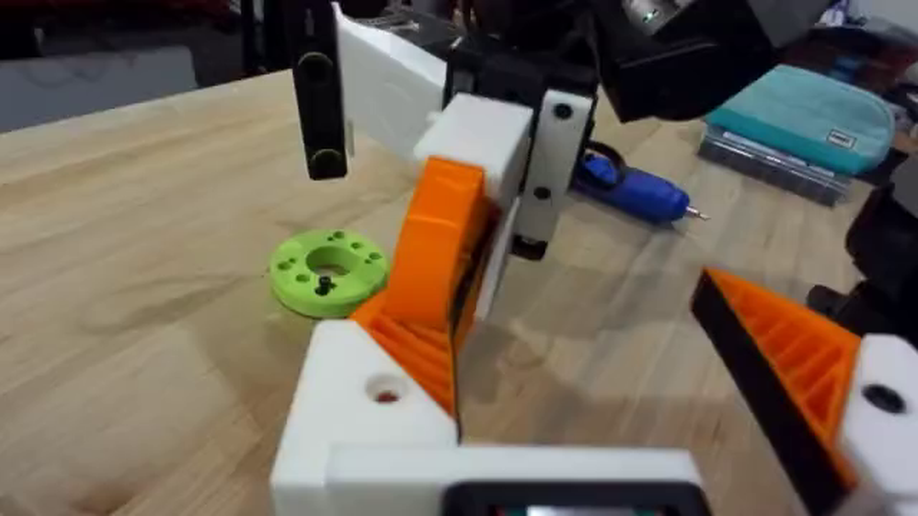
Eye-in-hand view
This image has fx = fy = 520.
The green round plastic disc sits 408 mm from the camera.
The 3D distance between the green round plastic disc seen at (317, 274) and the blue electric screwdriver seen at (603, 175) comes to 331 mm.
